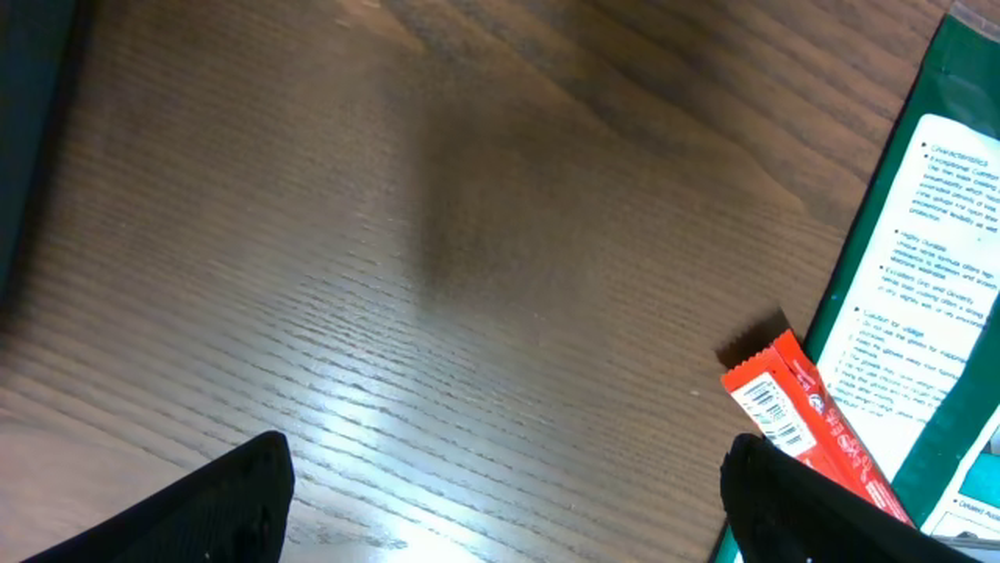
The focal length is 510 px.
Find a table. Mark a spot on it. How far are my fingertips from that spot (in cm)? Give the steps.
Where the fingertips would meet: at (500, 462), depth ≈ 9.5 cm
Table: at (361, 423), depth ≈ 19.9 cm
Ahead = object depth - fingertip depth = 19.9 - 9.5 = 10.4 cm
Right of the fingertips ≈ -5.5 cm
Down from the fingertips ≈ 2.1 cm
Straight-line distance = √(ahead² + right² + down²) = √(10.4² + (-5.5)² + 2.1²) = 12.0 cm
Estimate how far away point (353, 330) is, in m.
0.195
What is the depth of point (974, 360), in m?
0.194
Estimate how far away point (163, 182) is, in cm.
18.5
